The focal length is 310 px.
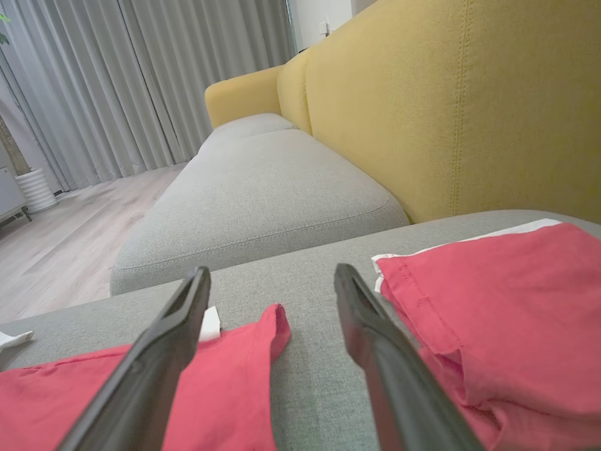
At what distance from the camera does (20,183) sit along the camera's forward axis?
2.487 m

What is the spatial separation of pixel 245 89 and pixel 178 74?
112.4 cm

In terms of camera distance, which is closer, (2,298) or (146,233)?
(146,233)

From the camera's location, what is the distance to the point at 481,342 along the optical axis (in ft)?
0.518

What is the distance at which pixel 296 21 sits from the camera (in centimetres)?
291.8

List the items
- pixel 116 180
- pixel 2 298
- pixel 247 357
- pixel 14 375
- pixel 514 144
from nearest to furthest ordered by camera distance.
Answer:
pixel 247 357
pixel 14 375
pixel 514 144
pixel 2 298
pixel 116 180

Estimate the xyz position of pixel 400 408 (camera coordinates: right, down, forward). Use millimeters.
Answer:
(21, 38, 63)

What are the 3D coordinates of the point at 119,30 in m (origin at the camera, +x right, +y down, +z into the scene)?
(-1.767, -1.913, 2.939)

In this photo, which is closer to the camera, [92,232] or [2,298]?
[2,298]

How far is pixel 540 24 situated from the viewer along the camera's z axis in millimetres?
399

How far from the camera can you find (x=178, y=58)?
312.1 cm

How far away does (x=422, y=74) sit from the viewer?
0.485 m

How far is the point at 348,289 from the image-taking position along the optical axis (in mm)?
96

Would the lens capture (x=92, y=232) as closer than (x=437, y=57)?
No

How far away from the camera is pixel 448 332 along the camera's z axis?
0.566 feet

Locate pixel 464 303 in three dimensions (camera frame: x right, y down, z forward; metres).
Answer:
(0.096, 0.046, 0.189)

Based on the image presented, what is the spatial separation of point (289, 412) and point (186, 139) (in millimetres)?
3630

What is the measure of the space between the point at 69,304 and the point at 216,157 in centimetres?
78.8

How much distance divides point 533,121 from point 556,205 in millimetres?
142

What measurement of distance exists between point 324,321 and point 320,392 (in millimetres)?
63

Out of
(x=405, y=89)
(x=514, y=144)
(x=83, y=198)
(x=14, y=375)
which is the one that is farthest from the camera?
(x=83, y=198)

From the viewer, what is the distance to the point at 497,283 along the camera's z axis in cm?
19.9

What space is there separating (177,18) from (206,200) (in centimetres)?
322.4
